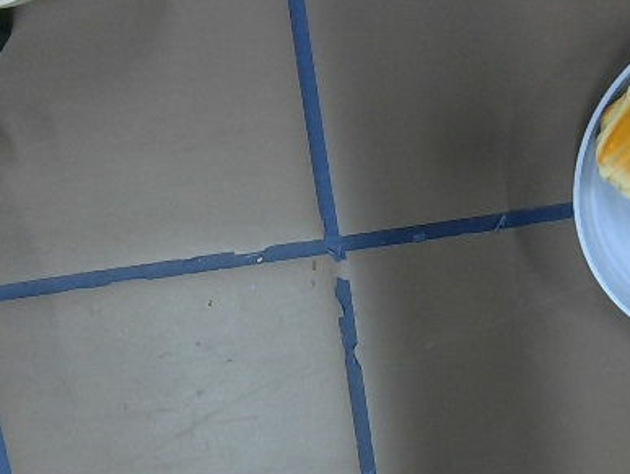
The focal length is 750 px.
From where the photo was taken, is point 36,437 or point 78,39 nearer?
point 78,39

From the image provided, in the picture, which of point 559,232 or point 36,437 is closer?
point 559,232

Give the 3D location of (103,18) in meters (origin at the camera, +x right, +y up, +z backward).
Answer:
(-0.126, 0.130, -0.466)

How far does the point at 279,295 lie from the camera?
48.3cm

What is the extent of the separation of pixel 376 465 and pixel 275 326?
0.116m

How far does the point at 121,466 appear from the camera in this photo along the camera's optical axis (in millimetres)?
502

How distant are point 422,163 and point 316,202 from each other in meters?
0.070

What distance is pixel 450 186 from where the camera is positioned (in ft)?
1.541

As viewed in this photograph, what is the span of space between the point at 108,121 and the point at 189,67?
6.0 centimetres

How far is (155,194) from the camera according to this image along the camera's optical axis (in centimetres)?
47.8

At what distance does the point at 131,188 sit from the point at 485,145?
221mm

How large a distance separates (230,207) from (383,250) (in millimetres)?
100

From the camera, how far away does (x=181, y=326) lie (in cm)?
48.8

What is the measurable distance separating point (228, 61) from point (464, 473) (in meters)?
0.305

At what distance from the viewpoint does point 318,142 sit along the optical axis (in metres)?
0.470

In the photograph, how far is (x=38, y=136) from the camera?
1.563 feet

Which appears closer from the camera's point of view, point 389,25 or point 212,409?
point 389,25

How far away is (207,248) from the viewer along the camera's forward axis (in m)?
0.481

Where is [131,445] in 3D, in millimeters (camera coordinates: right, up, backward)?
(-122, -139, -500)

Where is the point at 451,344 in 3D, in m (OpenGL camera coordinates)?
(0.088, -0.069, -0.482)

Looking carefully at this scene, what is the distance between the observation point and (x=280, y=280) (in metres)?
0.482
